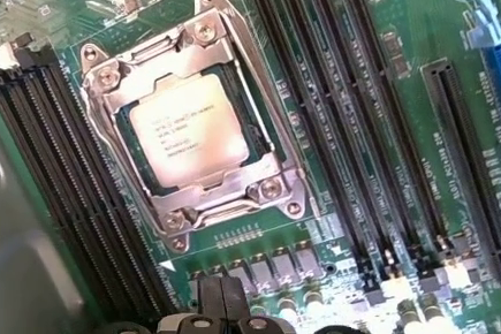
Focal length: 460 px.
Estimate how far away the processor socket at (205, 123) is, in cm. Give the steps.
Physical span ~ 7.6 cm
Edge pixels: (120, 166), (273, 90)
Span in the image = sqrt((273 - 120)**2 + (166 - 90)**2) = 171 px
Depth = focal length * physical span / span in the image = 460 * 7.6 / 171 = 20.4 cm
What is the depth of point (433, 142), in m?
0.176
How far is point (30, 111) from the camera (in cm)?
21.0
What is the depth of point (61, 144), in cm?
21.2
